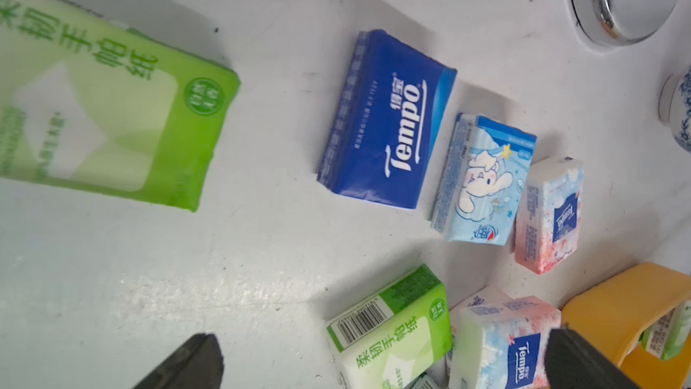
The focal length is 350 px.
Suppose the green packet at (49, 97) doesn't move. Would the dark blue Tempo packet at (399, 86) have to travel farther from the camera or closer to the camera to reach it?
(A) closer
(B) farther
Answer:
A
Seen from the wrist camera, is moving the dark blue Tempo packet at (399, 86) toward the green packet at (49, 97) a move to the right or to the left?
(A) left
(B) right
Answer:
A
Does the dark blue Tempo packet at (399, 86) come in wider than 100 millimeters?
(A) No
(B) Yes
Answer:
A
